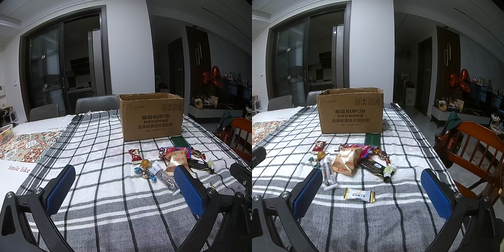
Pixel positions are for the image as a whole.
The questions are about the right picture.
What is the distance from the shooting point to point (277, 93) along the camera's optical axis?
1.42 metres

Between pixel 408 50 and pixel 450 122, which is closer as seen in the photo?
pixel 450 122

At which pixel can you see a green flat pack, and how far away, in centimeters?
(373, 139), 37.1 centimeters

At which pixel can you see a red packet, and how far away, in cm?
[319,146], 30.1 cm

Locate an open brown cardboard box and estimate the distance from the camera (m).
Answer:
[351, 111], 0.370 m

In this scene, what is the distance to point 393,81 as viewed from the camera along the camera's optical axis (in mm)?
1443

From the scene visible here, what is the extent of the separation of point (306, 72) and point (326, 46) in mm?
2002

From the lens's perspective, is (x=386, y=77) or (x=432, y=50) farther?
(x=432, y=50)

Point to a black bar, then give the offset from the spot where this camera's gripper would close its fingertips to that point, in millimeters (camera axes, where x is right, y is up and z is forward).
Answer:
[374, 167], offset (-2, -46, 122)

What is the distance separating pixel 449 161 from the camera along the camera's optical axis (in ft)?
1.57

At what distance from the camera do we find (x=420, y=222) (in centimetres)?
13.7

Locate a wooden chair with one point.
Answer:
[483,168]

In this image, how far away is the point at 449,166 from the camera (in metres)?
0.50

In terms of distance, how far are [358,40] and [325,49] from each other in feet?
7.29

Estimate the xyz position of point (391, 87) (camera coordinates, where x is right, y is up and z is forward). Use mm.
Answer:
(183, 490, 1480)

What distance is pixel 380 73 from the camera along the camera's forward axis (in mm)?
1400

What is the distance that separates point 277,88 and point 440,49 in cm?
308.7

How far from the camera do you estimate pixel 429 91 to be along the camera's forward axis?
8.124ft

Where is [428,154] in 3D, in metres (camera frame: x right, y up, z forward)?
(0.140, -0.077, 0.306)

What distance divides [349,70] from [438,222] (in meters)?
1.57

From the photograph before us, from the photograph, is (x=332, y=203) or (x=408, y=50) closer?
(x=332, y=203)

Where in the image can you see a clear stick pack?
(328, 172)

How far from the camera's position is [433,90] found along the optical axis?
2304mm
